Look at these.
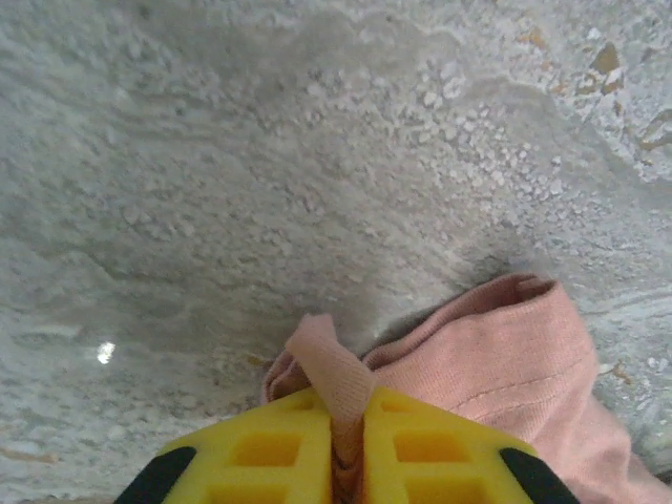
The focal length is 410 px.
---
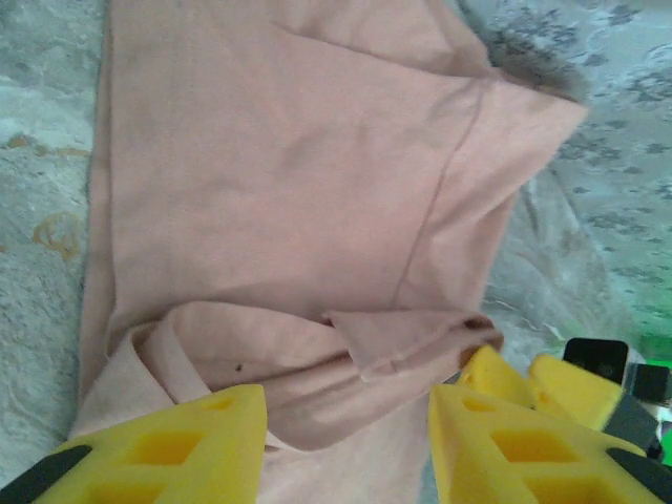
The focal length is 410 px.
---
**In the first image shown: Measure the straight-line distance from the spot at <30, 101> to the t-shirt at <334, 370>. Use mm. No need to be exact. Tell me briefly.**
62 millimeters or so.

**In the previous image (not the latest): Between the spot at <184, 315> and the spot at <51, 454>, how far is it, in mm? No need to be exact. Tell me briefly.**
Approximately 42 millimeters.

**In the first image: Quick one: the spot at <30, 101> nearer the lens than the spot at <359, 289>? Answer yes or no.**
yes

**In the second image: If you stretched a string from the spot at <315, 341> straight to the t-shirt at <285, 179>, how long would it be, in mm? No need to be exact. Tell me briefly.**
Straight line: 79 millimeters.

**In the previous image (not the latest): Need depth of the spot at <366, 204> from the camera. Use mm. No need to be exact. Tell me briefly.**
Depth: 77 millimeters.

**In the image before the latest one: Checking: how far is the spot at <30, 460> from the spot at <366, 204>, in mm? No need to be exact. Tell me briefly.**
The distance is about 85 millimeters.

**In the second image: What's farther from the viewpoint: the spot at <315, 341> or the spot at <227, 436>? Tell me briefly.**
The farther one is the spot at <315, 341>.

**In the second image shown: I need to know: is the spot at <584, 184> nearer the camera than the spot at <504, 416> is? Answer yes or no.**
no

